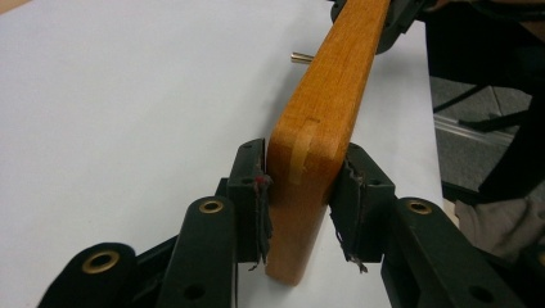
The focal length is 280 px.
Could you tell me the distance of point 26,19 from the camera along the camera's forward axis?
0.326m

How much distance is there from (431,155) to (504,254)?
0.131m

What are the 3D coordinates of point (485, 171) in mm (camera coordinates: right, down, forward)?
(814, 65, 1060)

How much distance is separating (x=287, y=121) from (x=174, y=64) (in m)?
0.251

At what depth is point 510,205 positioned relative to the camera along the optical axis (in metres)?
0.310

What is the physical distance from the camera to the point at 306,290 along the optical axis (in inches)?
6.54

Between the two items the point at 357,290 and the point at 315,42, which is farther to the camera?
the point at 315,42

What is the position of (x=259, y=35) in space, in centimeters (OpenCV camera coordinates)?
(-1.7, -15.1, 35.2)

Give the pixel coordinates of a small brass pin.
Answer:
(298, 58)

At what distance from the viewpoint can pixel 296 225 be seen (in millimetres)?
99

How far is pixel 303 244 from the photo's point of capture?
4.33 inches

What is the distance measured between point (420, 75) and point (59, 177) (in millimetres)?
368

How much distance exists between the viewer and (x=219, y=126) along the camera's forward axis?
24.5cm

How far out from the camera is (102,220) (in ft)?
0.597

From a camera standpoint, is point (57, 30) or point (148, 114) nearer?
point (148, 114)

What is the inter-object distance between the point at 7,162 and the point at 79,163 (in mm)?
49

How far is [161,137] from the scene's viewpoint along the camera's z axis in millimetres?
231

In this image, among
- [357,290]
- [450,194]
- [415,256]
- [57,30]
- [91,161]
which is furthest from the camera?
[450,194]
